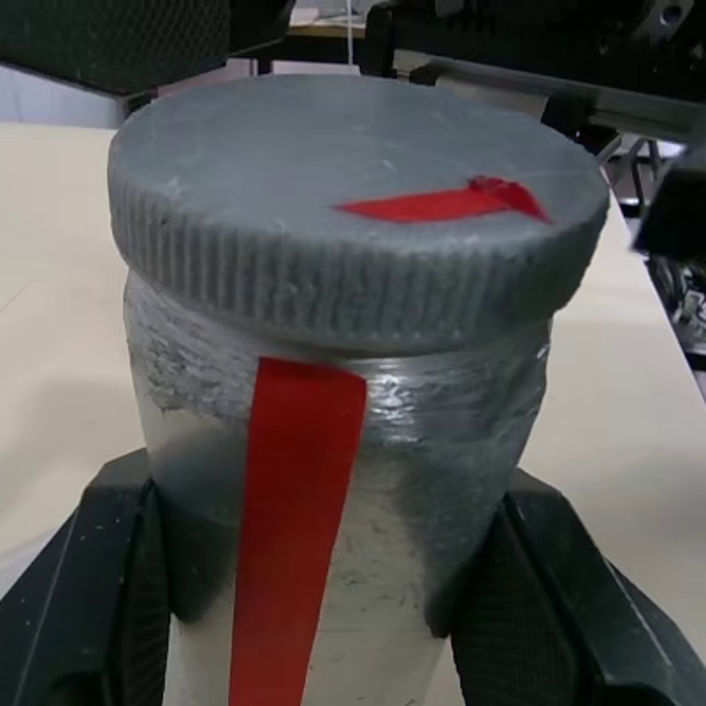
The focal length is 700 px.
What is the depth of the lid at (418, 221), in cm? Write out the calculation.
Actual size ≈ 4.2 cm
Edges: (110, 177), (593, 246)
Size in pixels = √((593 − 110)² + (246 − 177)²) = 488 px
Depth = focal length × actual size ÷ size in pixels = 700 × 4.2 ÷ 488 = 6.0 cm
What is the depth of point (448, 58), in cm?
11.2
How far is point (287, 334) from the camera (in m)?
0.056
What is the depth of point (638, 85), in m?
0.096
